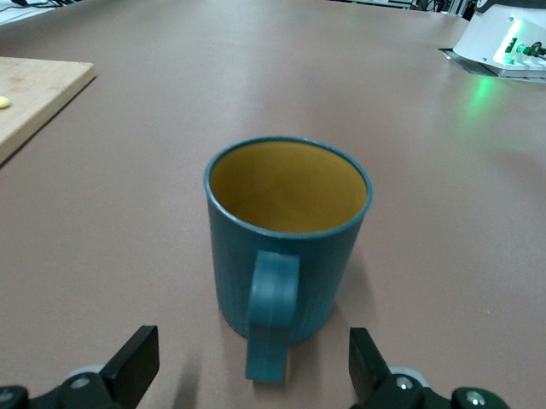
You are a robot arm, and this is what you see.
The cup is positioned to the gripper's right.
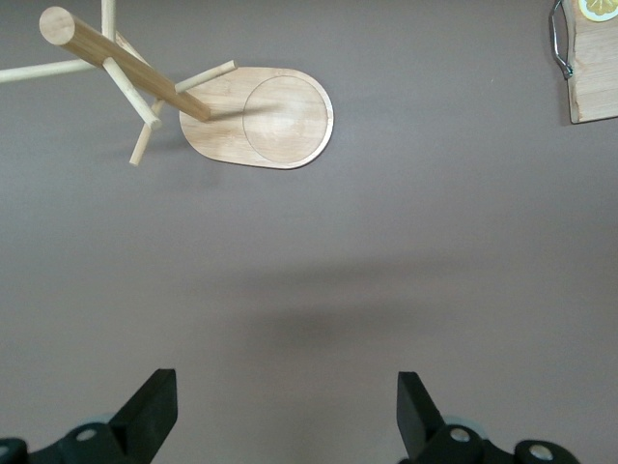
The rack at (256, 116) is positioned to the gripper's left.
